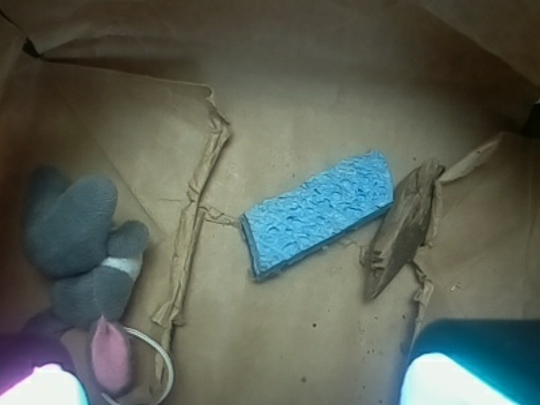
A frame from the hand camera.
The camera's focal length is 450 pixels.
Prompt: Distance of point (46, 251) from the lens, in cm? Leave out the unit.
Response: 15.0

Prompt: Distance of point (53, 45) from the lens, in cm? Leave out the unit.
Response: 18.6

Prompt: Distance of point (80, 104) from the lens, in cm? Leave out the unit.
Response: 19.8

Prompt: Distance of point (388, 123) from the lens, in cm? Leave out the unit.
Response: 20.7

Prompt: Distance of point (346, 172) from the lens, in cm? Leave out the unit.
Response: 18.9

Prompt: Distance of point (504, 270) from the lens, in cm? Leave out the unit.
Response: 19.9

